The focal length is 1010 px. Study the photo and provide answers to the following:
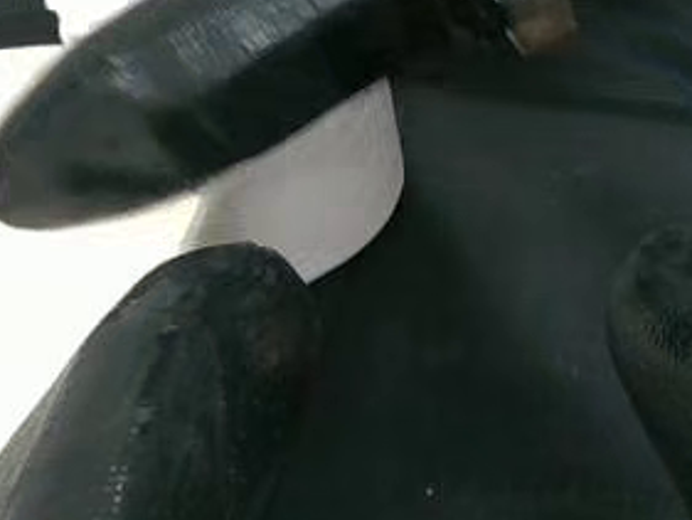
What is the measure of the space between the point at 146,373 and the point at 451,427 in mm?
88

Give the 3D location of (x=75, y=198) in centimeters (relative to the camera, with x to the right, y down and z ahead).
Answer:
(-3.3, -0.7, 12.3)

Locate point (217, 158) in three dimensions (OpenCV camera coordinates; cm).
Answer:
(-1.5, -1.2, 11.6)

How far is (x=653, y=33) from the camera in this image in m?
0.20

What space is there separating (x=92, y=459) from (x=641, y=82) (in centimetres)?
15.3

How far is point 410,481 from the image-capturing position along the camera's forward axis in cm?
14.8

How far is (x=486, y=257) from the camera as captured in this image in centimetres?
17.5

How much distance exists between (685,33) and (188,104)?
0.12 m

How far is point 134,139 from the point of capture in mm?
113

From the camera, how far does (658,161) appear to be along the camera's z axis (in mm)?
180

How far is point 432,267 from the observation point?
0.577ft

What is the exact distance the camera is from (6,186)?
0.13 meters

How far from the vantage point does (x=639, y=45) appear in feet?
0.64

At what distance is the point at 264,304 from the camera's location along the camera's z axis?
0.09 metres

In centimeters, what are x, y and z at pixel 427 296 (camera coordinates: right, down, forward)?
(1.4, 0.6, 17.2)

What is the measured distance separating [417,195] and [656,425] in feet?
0.33
